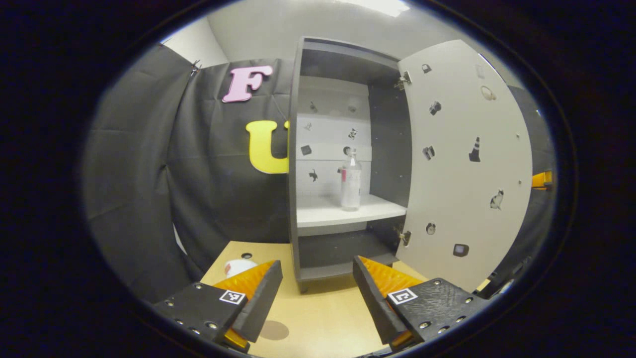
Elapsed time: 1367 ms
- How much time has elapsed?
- The elapsed time is 1367 ms.
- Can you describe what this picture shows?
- A fisheye view shows two gripper fingers in front of an open grey cabinet with a clear bottle on its shelf, next to a dark curtain with large letters on it.
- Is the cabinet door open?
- Yes, it's open.
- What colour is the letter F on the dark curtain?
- Pink.
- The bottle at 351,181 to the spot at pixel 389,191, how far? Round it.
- Roughly 0.23 metres in a straight line.
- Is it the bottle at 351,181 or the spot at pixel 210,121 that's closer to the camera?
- The bottle at 351,181, I think.
